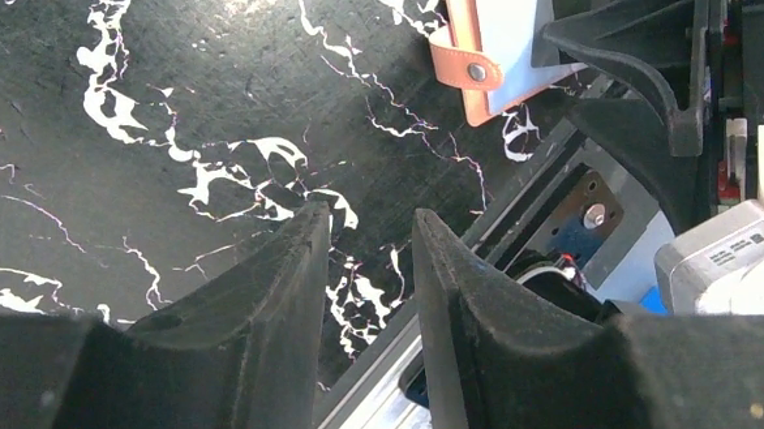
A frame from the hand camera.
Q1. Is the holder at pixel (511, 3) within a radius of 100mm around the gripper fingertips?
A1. no

